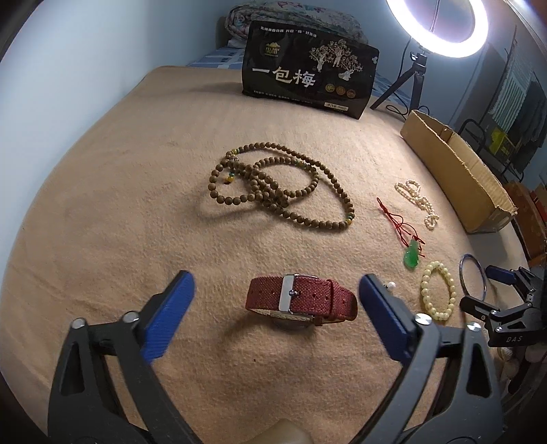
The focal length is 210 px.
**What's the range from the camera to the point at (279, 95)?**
Depth: 33.2 centimetres.

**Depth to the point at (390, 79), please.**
128.0 centimetres, roughly.

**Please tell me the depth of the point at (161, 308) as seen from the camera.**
Looks like 7.1 centimetres.

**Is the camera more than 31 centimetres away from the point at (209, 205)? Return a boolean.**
False

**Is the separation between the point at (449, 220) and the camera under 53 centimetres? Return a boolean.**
True

